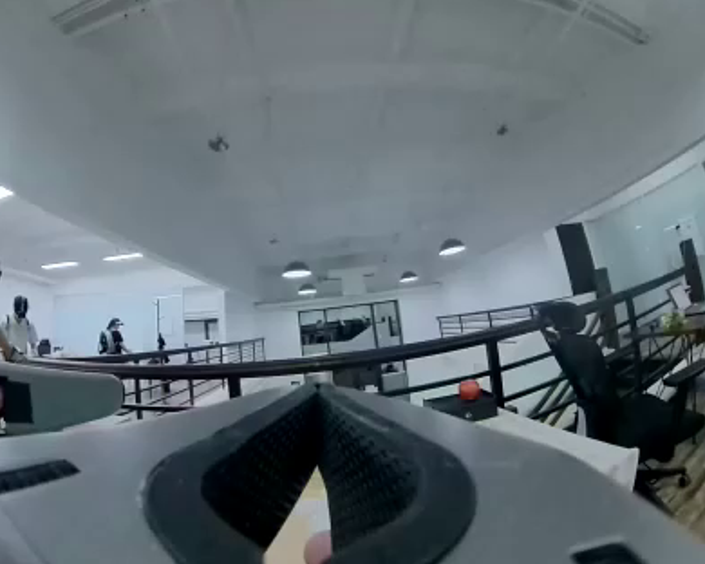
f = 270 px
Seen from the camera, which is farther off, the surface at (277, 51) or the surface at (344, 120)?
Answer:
The surface at (344, 120)
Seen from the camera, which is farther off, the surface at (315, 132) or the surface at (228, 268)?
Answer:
The surface at (228, 268)
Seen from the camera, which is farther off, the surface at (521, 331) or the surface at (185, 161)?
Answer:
The surface at (185, 161)
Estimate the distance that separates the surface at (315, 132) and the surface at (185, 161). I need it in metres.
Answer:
1.72 metres
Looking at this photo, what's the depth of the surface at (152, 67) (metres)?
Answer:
1.68 metres
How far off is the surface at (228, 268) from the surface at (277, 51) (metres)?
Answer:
3.91 metres
